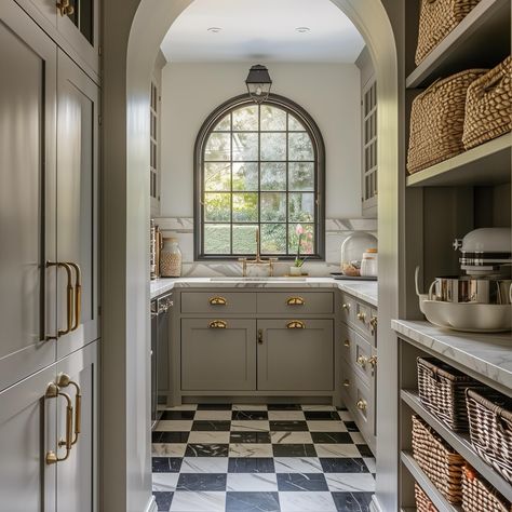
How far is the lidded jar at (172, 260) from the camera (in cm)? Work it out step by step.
Opposite edges: (171, 237), (170, 277)
Real size ≈ 32.2 cm
Size in the image = sqrt((171 - 170)^2 + (277 - 237)^2) = 40 px
Focal length ≈ 580 px
Distance from the camera = focal length * real size / size in the image = 580 * 32.2 / 40 = 466.9 cm
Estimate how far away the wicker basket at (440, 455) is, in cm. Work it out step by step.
Opposite edges: (412, 415), (461, 504)
Real size ≈ 30.0 cm
Size in the image = sqrt((461 - 412)^2 + (504 - 415)^2) = 102 px
Distance from the camera = focal length * real size / size in the image = 580 * 30.0 / 102 = 170.6 cm
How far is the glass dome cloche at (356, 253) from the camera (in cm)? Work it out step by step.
Opposite edges: (358, 230), (358, 275)
Real size ≈ 35.6 cm
Size in the image = 275 - 230 = 45 px
Distance from the camera = focal length * real size / size in the image = 580 * 35.6 / 45 = 458.8 cm
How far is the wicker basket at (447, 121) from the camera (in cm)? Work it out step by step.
Opposite edges: (487, 69), (408, 174)
Real size ≈ 38.2 cm
Size in the image = sqrt((487 - 408)^2 + (174 - 69)^2) = 131 px
Distance from the camera = focal length * real size / size in the image = 580 * 38.2 / 131 = 169.1 cm
